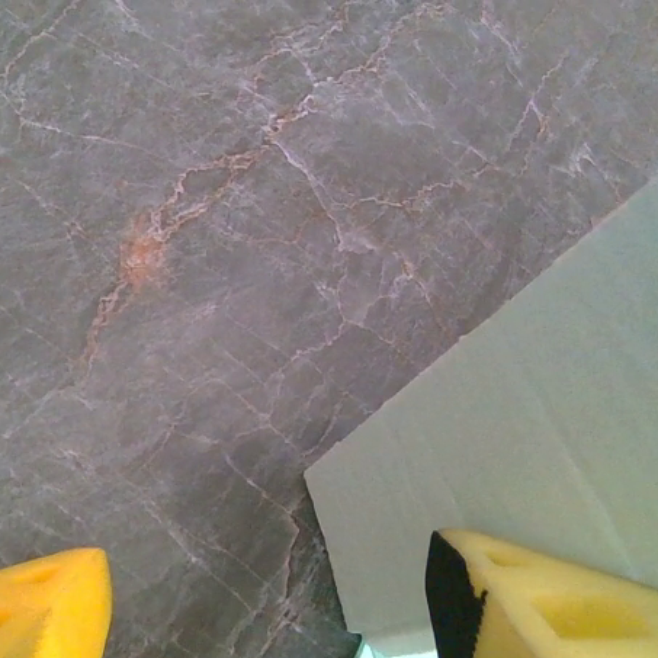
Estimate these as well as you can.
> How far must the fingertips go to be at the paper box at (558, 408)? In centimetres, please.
about 5.1 cm
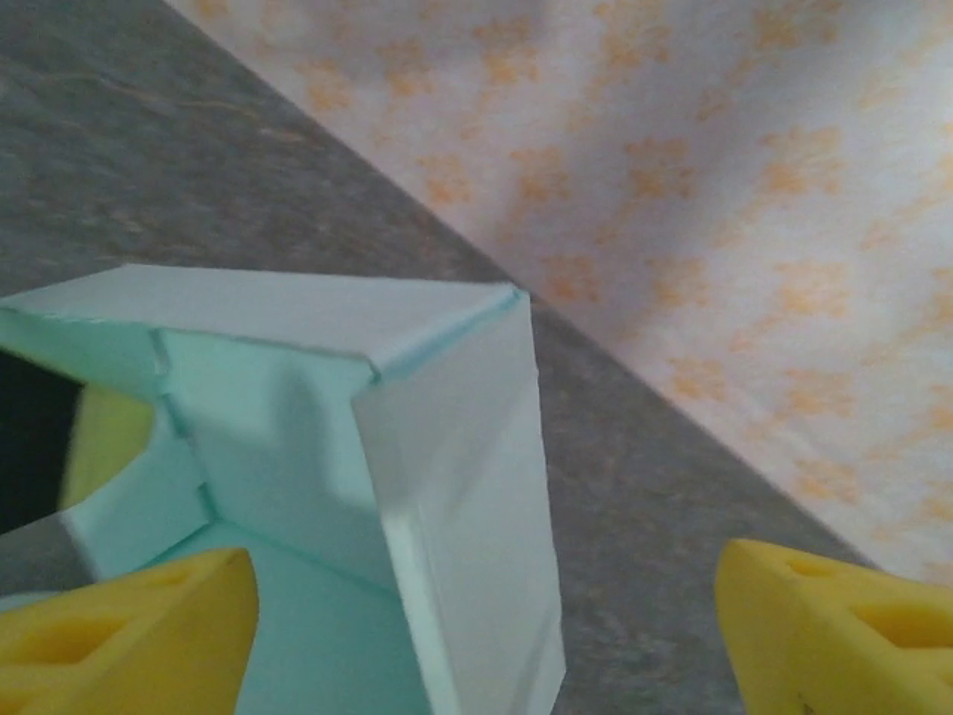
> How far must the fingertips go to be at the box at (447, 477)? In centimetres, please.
about 1.6 cm
